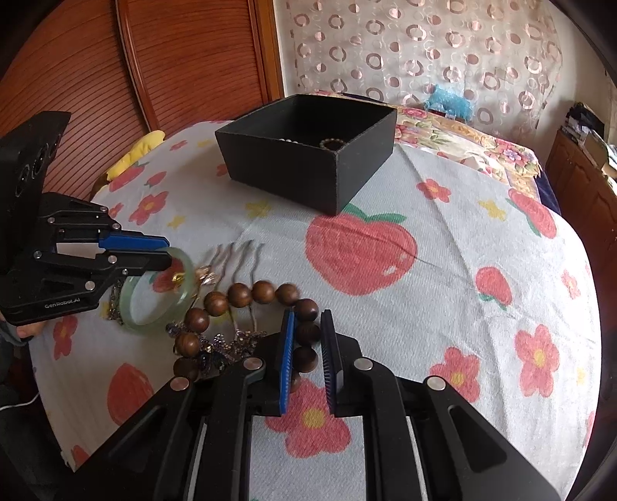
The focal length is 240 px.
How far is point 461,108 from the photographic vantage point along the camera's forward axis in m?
1.226

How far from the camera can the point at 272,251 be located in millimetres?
164

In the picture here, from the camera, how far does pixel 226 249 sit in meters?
0.169

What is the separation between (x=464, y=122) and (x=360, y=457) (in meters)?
1.969

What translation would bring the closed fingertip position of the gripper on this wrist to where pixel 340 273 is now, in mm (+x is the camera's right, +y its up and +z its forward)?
(20, 28, 20)

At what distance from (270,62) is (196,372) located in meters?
2.330

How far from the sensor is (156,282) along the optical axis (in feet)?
0.512

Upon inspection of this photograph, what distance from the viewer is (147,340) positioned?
0.417ft

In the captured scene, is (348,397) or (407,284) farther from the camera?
(407,284)

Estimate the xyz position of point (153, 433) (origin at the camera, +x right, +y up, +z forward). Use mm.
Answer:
(-45, -50, 44)

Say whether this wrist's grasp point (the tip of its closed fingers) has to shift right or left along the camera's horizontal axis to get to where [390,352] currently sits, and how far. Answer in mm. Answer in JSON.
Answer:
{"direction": "right", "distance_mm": 43}

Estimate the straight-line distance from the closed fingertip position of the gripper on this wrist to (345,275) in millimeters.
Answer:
40

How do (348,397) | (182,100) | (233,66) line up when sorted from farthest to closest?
(233,66), (182,100), (348,397)

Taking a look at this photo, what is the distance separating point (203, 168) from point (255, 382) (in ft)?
0.850

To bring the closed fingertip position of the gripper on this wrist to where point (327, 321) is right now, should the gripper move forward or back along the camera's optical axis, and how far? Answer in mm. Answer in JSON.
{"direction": "back", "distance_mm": 22}

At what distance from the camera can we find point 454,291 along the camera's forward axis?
0.431 feet

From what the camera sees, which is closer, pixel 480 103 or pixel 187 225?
pixel 187 225

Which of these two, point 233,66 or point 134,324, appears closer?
point 134,324

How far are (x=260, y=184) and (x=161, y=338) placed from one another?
15.1 cm

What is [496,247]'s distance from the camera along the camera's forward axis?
0.487 ft

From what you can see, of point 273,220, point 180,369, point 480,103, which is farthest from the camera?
point 480,103

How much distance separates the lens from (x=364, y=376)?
0.230ft

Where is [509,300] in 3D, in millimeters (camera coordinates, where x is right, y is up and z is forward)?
(143, -28, 120)

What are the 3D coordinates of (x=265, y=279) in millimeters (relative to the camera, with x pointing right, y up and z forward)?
(-27, -12, 150)

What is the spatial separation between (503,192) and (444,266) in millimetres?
158

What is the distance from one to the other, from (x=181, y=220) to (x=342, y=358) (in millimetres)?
188

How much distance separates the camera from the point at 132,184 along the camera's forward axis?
267 millimetres
